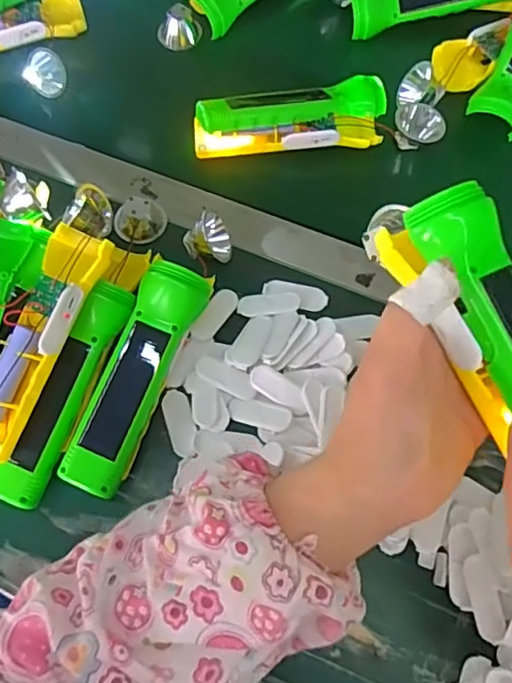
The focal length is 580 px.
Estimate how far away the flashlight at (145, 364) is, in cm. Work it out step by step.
Endpoints: (186, 268), (83, 491)
True size ≈ 17.4 cm
Size in the image = √((186 - 83)² + (491 - 268)²) = 246 px
Distance = focal length × true size / size in the image = 580 × 17.4 / 246 = 41.0 cm
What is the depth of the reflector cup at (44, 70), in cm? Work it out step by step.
Endpoints: (28, 56), (64, 91)
True size ≈ 4.7 cm
Size in the image = √((64 - 28)² + (91 - 56)²) = 50 px
Distance = focal length × true size / size in the image = 580 × 4.7 / 50 = 54.5 cm
